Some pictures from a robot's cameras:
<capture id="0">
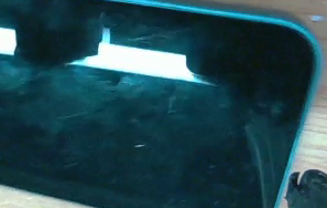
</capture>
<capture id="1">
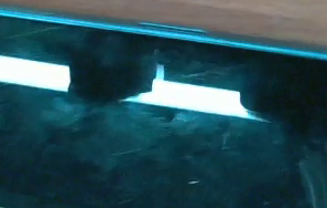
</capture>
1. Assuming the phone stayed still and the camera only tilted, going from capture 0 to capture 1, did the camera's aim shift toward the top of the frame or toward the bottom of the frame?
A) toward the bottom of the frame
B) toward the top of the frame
B
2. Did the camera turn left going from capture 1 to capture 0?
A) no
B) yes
A
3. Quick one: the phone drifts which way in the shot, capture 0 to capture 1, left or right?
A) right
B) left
A
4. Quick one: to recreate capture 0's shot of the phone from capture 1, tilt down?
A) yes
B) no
A
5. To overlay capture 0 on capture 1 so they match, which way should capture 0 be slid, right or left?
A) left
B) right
B
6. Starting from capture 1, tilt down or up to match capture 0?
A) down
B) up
A
